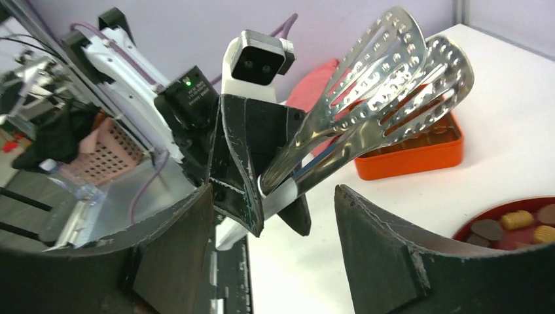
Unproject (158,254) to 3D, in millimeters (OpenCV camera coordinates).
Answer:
(-33, 27, 79)

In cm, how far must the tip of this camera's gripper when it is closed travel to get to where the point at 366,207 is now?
5.6

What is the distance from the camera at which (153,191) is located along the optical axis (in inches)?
31.66

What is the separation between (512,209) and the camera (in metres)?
0.391

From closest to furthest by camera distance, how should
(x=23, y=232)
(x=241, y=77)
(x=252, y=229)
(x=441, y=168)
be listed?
1. (x=252, y=229)
2. (x=241, y=77)
3. (x=441, y=168)
4. (x=23, y=232)

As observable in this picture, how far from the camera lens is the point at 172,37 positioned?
74.0 centimetres

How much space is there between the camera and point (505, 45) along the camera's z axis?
0.653 meters

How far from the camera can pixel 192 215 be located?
10.8 centimetres

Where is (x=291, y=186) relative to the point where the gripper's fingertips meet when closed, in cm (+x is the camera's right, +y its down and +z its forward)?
(1.4, 0.6, 7.8)

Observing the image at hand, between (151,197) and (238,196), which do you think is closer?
(238,196)

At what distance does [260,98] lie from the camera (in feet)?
0.928

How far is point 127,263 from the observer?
2.47 inches

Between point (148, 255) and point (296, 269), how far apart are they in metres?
0.439

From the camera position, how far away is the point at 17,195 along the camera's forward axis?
134.0 centimetres

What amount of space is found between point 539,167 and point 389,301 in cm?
52.0

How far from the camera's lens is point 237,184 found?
9.41 inches

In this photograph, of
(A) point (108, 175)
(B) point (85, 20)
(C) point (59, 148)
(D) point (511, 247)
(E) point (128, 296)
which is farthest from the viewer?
(A) point (108, 175)

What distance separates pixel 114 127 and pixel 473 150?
0.919 metres

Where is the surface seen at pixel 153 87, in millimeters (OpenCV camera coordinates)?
(-171, -98, 392)

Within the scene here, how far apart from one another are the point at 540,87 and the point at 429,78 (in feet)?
2.015

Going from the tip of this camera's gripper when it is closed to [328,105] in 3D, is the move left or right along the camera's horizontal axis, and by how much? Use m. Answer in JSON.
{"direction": "right", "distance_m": 0.029}

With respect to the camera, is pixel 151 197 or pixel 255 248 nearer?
pixel 255 248

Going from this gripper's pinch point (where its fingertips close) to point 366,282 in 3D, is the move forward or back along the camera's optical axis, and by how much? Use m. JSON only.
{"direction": "back", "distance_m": 0.054}

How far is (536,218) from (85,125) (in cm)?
103.0

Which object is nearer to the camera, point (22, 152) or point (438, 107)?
point (438, 107)

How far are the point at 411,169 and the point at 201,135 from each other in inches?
14.75

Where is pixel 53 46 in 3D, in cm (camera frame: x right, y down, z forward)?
(-54.0, -27.1, 68.1)
